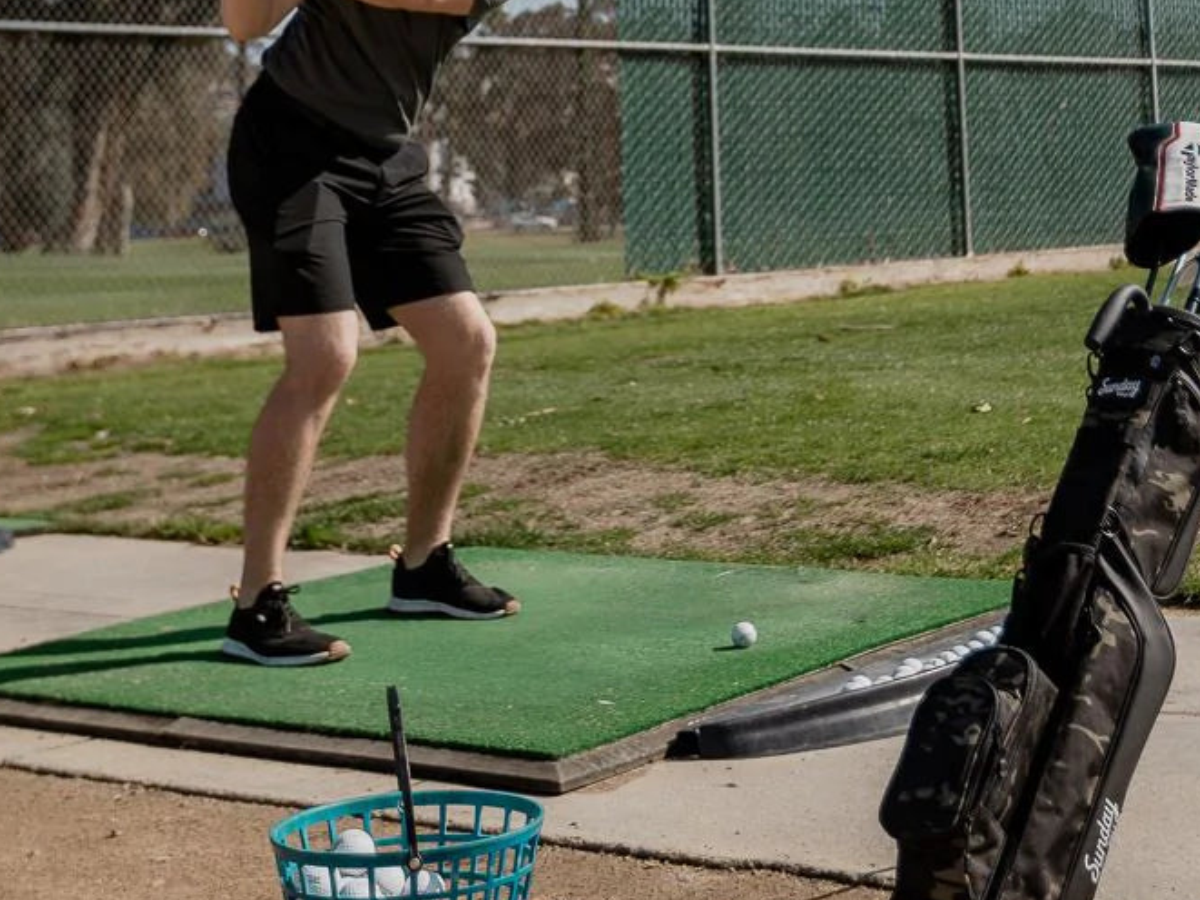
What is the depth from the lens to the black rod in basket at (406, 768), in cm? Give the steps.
Edge pixels: (392, 685), (416, 871)
Physical size across the view ≈ 25.8 cm
Size in the image = √((416 − 392)² + (871 − 685)²) = 188 px
Focal length ≈ 2220 px
Depth = focal length × physical size ÷ size in the image = 2220 × 25.8 ÷ 188 = 304.7 cm
